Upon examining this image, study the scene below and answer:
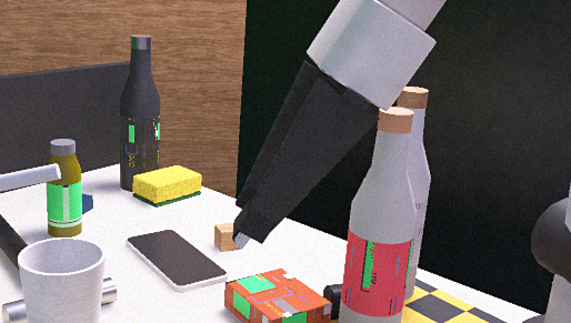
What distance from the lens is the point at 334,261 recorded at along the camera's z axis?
0.833 m

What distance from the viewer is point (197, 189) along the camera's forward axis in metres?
1.000

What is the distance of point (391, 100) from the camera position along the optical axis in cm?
44.9

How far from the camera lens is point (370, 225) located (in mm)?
612

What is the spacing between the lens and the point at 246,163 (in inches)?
54.51

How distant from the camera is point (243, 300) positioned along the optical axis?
67.1cm

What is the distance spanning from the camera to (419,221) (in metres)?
0.728

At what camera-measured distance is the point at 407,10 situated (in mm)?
444

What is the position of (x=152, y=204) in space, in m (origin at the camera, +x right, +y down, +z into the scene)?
(-0.190, 0.062, 0.951)

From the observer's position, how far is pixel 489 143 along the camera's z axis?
3.472 feet
